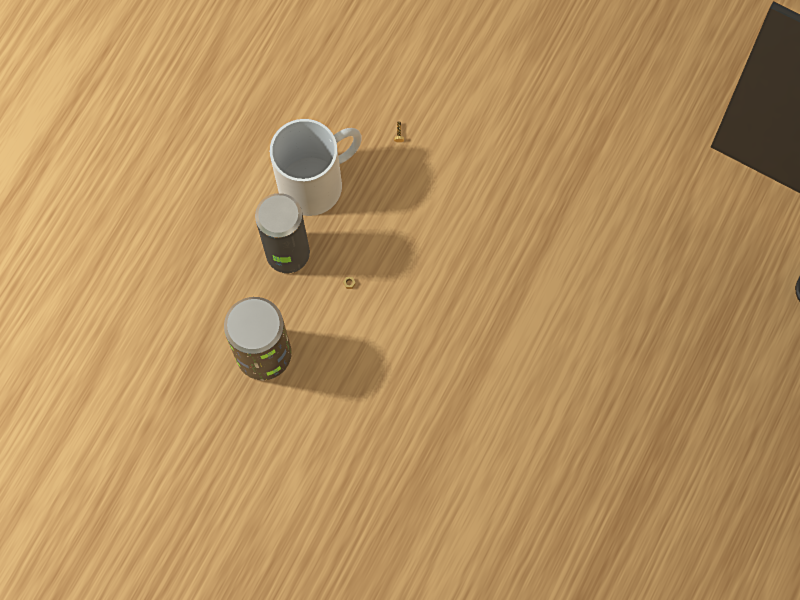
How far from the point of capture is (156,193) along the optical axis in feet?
6.391

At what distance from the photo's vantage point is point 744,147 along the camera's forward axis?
180.2 centimetres

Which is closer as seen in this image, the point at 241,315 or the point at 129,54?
the point at 241,315

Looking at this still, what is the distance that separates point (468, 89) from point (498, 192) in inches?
5.59

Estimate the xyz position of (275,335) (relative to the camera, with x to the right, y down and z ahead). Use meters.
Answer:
(-0.137, 0.039, 1.763)

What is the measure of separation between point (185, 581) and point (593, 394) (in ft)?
1.689

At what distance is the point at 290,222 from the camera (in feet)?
5.874

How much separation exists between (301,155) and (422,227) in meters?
0.172

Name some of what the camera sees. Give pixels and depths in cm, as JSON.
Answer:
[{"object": "mug", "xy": [308, 159], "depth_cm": 195.4}]

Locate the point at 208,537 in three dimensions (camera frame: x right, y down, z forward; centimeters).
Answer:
(-21.8, 27.0, 181.8)

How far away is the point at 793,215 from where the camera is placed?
192.7cm

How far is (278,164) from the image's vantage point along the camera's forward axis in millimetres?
1907

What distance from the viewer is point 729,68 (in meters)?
1.988

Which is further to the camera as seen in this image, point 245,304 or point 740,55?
point 740,55

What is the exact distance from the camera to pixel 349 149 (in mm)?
1922

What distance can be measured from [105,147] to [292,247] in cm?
30.4

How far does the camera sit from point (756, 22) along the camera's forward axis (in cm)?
200.7
